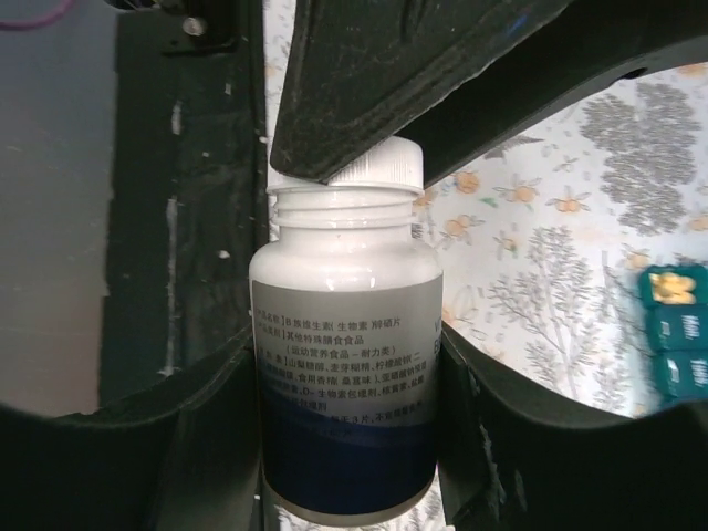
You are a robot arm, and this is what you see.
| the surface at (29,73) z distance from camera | 15.4 in |
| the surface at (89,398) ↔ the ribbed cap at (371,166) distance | 12.5 in |
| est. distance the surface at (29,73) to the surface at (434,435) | 18.7 in |
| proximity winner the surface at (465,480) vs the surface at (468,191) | the surface at (465,480) |
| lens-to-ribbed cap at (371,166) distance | 3.7 in |
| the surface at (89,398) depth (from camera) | 12.3 in |
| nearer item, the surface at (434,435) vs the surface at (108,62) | the surface at (434,435) |
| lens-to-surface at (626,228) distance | 12.6 in |
